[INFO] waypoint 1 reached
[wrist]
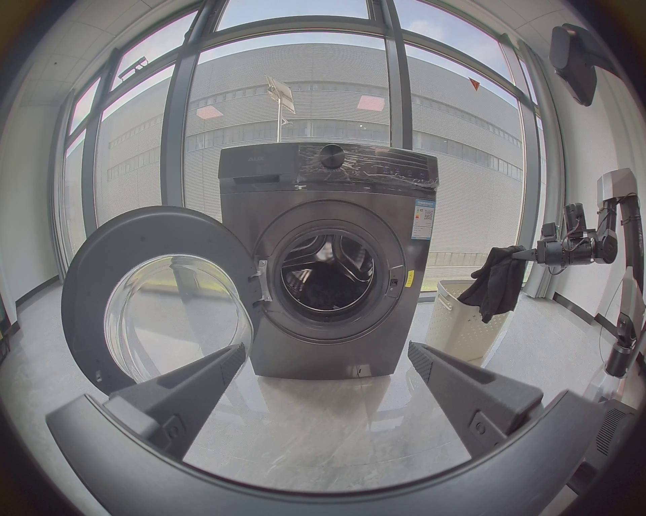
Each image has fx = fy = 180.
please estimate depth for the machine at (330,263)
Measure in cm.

66.8

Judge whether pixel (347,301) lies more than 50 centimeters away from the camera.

Yes

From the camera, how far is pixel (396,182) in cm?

40.4

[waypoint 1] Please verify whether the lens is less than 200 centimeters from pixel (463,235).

Yes

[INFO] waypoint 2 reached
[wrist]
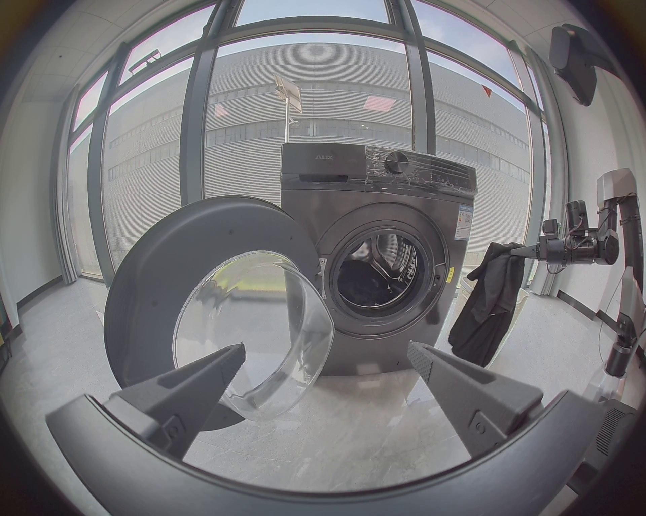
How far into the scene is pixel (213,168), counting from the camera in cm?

99.1

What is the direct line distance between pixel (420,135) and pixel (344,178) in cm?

91.7

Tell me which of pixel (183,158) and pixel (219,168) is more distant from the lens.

pixel (219,168)

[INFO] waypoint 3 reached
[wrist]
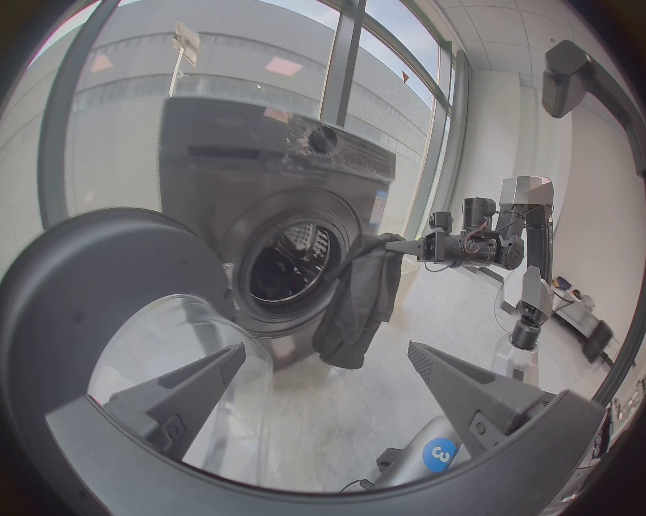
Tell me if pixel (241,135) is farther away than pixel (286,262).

No

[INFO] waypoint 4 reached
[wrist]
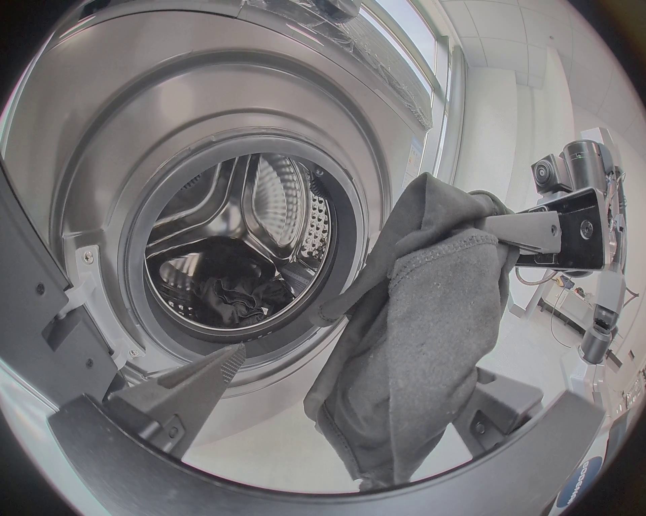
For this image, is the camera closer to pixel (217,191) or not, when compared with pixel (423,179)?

No

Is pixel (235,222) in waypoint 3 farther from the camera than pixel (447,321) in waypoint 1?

No

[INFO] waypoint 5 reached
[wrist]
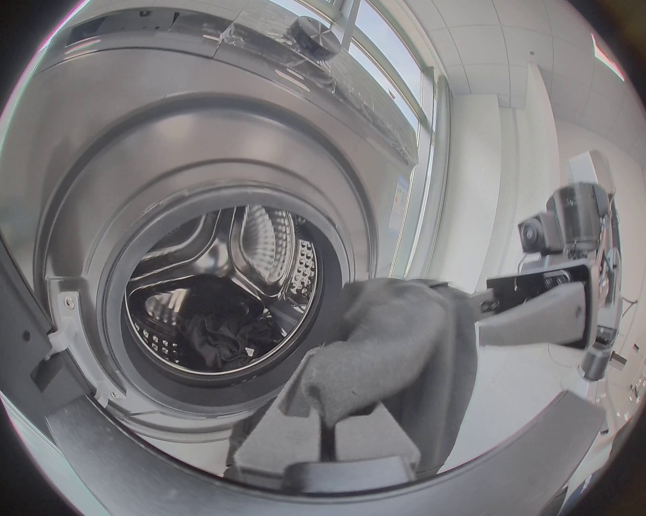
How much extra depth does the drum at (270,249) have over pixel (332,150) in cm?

33.4

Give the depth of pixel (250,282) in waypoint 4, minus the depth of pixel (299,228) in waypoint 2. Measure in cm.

8.1

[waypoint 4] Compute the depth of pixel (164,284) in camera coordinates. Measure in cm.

34.3

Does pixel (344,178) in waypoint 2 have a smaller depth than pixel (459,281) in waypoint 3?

Yes

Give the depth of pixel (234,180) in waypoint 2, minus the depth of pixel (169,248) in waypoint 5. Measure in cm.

71.1

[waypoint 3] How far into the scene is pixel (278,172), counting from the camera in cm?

31.1

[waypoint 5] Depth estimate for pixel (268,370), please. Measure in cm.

28.9

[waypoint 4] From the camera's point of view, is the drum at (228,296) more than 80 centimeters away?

No

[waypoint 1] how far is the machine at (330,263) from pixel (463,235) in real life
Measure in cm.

116.6

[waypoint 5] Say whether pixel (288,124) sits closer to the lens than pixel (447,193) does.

Yes

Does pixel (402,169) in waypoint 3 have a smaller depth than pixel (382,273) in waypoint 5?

No

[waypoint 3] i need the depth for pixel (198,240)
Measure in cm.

19.3

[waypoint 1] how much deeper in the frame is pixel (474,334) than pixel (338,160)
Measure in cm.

20.4

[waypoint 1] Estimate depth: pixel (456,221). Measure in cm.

107.9

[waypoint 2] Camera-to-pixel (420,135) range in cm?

86.7

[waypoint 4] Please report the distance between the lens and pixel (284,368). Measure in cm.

30.5

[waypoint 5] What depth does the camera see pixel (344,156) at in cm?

19.3

